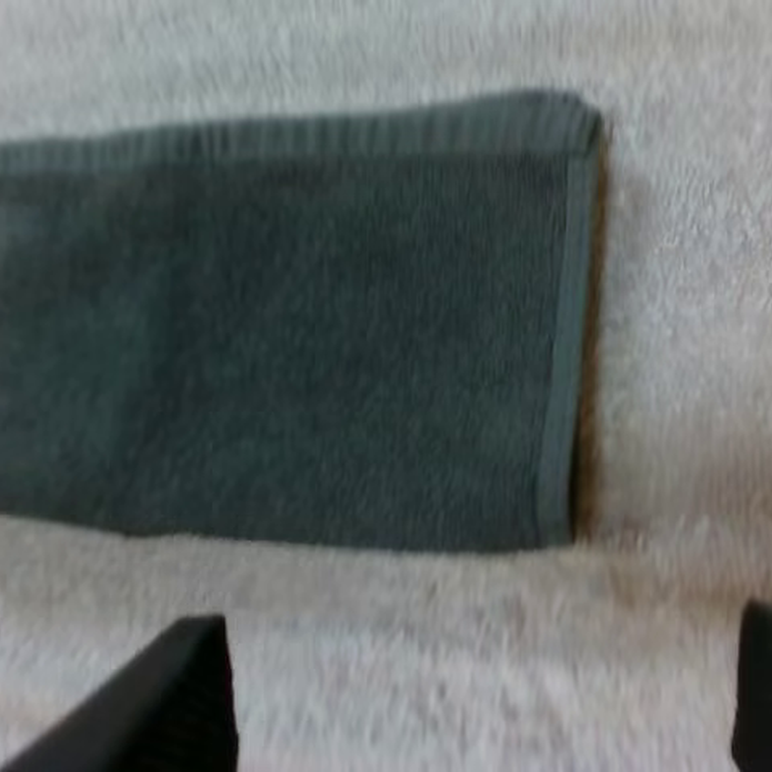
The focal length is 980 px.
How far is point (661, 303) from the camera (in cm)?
28.6
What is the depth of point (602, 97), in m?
0.299
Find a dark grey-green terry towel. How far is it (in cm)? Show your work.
Position in the image: (283, 330)
Opposite edges: (250, 123), (250, 537)
Size in the image = 537 - 123 = 414 px
Real size ≈ 14.4 cm
Depth = focal length × real size / size in the image = 980 × 14.4 / 414 = 34.1 cm
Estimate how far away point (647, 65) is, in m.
0.295
